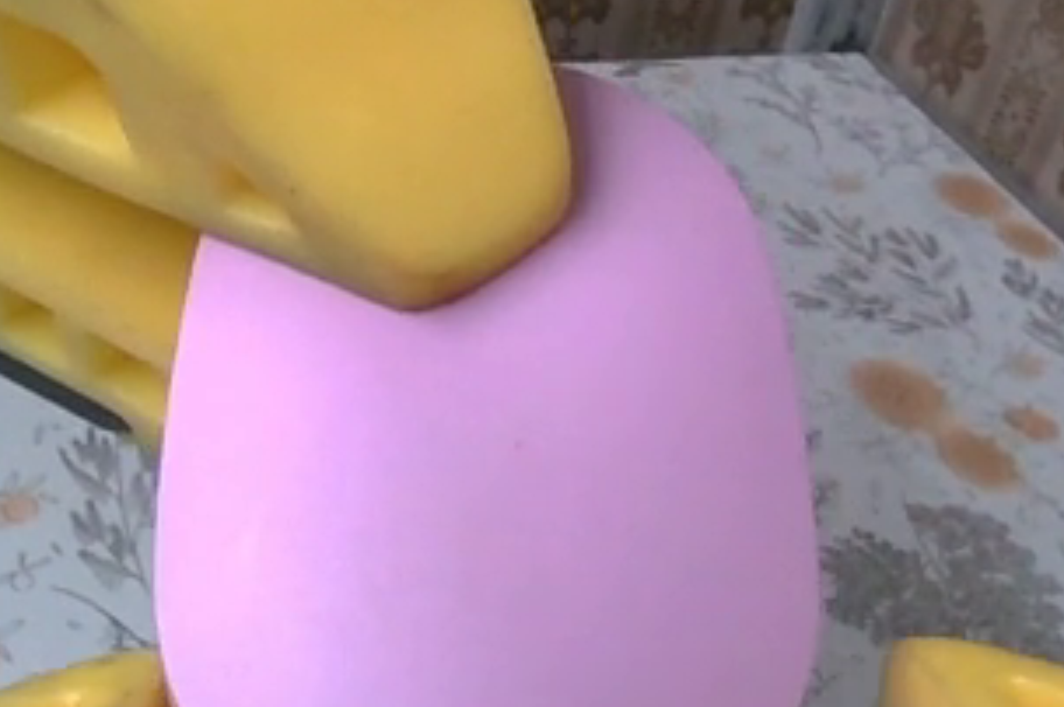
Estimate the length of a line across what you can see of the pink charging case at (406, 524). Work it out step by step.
Physical span ≈ 4.0 cm
Endpoints: (157, 551), (808, 481)
Span in pixels = √((808 − 157)² + (551 − 481)²) = 655 px
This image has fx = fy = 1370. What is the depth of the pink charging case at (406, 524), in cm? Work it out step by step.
Depth = focal length × physical span / span in pixels = 1370 × 4.0 / 655 = 8.4 cm
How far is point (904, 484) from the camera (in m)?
0.511
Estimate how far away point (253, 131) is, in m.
0.081
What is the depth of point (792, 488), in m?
0.087
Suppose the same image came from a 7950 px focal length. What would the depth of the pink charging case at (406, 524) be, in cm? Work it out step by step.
Depth = focal length × physical span / span in pixels = 7950 × 4.0 / 655 = 48.5 cm
